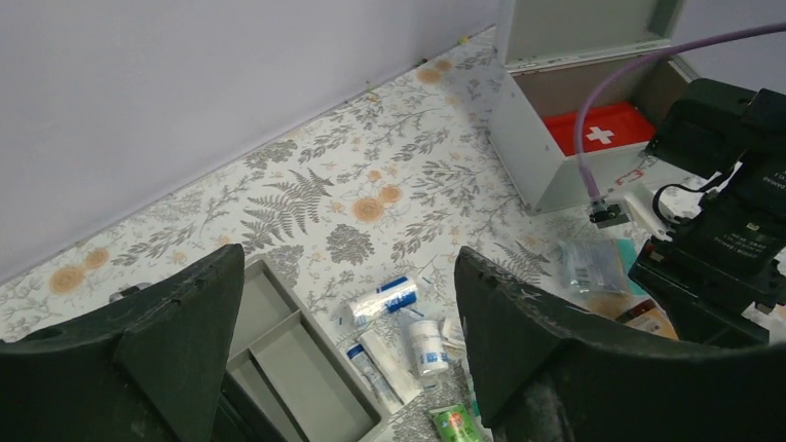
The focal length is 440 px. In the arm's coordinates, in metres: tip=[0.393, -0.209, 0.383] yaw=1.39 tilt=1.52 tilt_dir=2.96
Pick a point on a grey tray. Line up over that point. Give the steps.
Grey tray: at (296, 360)
Where the gripper would land: (350, 437)
Offset right in the picture: about -0.060 m
Offset up in the picture: about 0.076 m
Picture right, in the arm's axes = (cos(yaw), sin(yaw)) = (cos(1.39), sin(1.39)) = (0.180, 0.984)
Picture up, in the arm's axes = (-sin(yaw), cos(yaw)) = (-0.984, 0.180)
Move = offset right * picture right + offset up * picture up = -0.060 * (0.180, 0.984) + 0.076 * (-0.984, 0.180) = (-0.086, -0.045) m
Target = tip + move = (0.393, -0.209) + (-0.086, -0.045) = (0.307, -0.254) m
Length of the move = sqrt((-0.086)^2 + (-0.045)^2) = 0.097 m
Lined up to begin with (within 0.02 m)? 0.097 >= 0.02, so no
